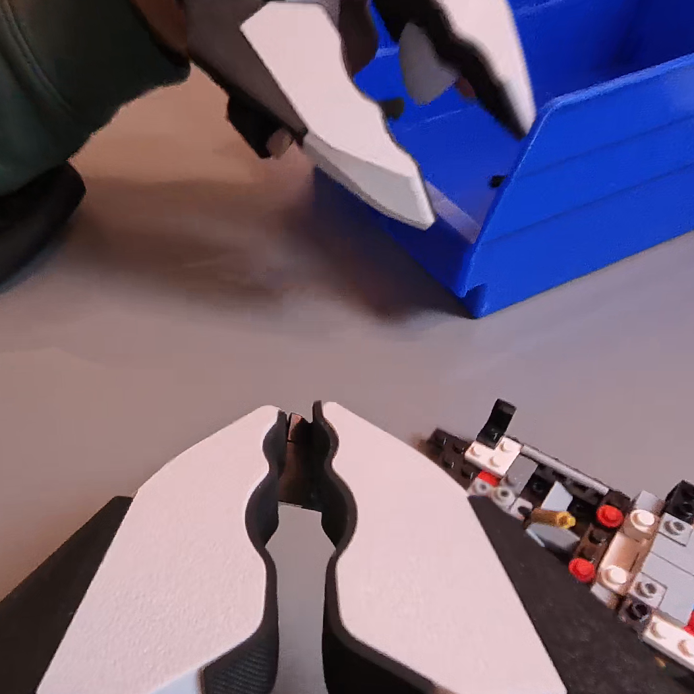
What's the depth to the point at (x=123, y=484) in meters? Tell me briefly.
Roughly 0.208m from the viewpoint.
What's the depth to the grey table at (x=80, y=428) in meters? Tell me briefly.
Roughly 0.231m from the viewpoint.
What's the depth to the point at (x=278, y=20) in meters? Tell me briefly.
Roughly 0.203m from the viewpoint.
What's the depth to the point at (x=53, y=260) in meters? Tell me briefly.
Roughly 0.324m from the viewpoint.
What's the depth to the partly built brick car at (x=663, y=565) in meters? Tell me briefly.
Roughly 0.160m from the viewpoint.
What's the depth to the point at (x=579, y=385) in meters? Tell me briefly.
Roughly 0.244m from the viewpoint.
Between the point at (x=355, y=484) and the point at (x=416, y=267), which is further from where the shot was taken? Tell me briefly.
Probably the point at (x=416, y=267).
